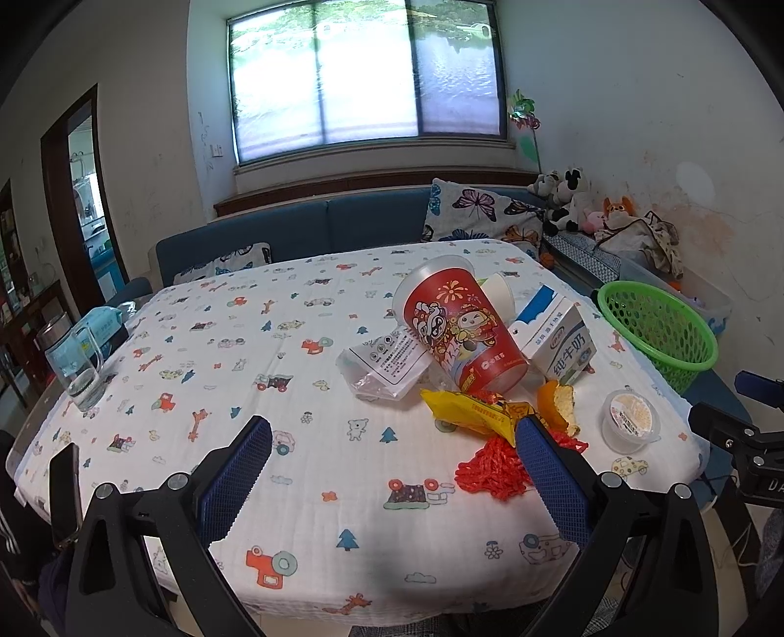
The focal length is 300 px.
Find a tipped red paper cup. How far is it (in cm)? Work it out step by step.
Pixel: (458, 333)
Edges: (427, 349), (496, 309)
Size in pixels = √((496 - 427)² + (349 - 309)²) = 80 px
Physical size ≈ 6.7 cm
Distance from the camera = focal length × physical size / size in pixels = 300 × 6.7 / 80 = 25.1 cm
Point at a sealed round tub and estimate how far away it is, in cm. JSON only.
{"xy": [631, 424], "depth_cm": 20.9}
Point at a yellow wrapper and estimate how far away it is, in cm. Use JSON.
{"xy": [471, 409], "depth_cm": 20.6}
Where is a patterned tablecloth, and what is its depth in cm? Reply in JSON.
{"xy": [294, 373], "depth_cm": 36.1}
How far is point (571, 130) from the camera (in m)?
1.149
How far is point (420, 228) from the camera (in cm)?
138.9
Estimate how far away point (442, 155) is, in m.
1.850
